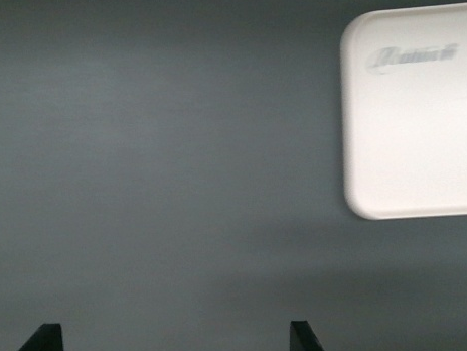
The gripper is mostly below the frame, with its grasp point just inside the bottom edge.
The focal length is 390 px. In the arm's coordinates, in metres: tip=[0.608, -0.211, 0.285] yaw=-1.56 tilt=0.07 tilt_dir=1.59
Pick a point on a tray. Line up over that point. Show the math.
Tray: pixel (436, 104)
Going straight down, the gripper lands at: (211, 231)
Error right in the image ~ 0.246 m
Error up in the image ~ 0.137 m
Image right, in the arm's axes = (cos(yaw), sin(yaw)) = (cos(-1.56), sin(-1.56)) = (0.011, -1.000)
Image up, in the arm's axes = (-sin(yaw), cos(yaw)) = (1.000, 0.011)
Move = error right * image right + error up * image up = 0.246 * (0.011, -1.000) + 0.137 * (1.000, 0.011) = (0.140, -0.244) m
New position = tip + move = (0.608, -0.211) + (0.140, -0.244) = (0.748, -0.455) m
Distance to move = sqrt(0.140**2 + (-0.244)**2) = 0.281 m
Already lined up (within 0.02 m)? 0.281 >= 0.02, so no
